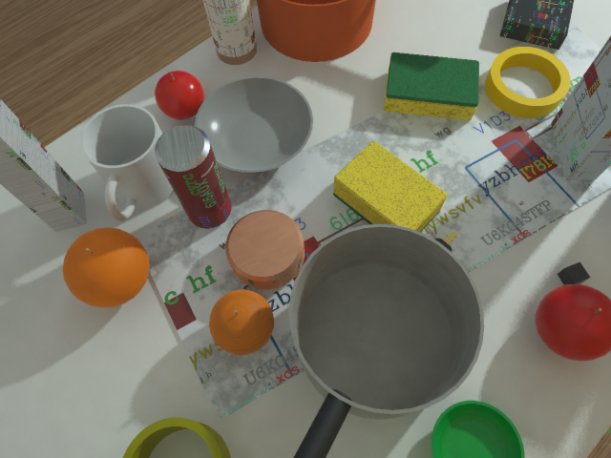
3D dist the sponge located at [432, 86] to the can located at [265, 249] = 30 centimeters.
3D dist pixel [187, 3] to the pot located at [382, 326] = 184 centimeters.
3D dist pixel [446, 53] to pixel [510, 60] = 9 centimeters.
3D dist pixel [3, 143] to pixel [7, 222] = 19 centimeters.
3D dist pixel [338, 9] to pixel [457, 347] = 42 centimeters.
the pot located at [382, 326] depth from viewpoint = 51 centimeters.
